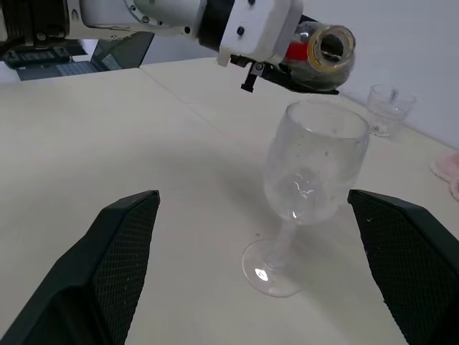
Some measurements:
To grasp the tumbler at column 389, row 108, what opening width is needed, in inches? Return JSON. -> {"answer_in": 3.2}
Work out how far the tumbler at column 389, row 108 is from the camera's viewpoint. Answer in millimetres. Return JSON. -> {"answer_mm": 559}
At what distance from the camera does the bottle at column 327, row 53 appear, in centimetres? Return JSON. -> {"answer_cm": 20.4}
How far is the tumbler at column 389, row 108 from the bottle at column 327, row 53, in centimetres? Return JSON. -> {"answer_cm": 43.7}
